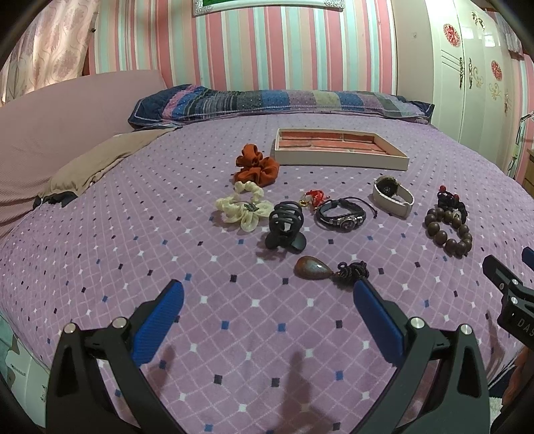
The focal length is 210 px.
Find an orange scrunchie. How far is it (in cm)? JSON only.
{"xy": [258, 169], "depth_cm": 34.3}
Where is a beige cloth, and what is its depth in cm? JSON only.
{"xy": [97, 162], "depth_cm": 59.5}
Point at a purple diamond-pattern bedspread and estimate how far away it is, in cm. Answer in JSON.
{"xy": [264, 350], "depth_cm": 15.0}
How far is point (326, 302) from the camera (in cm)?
18.2
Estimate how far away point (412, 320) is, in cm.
6.1
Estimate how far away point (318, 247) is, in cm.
23.4
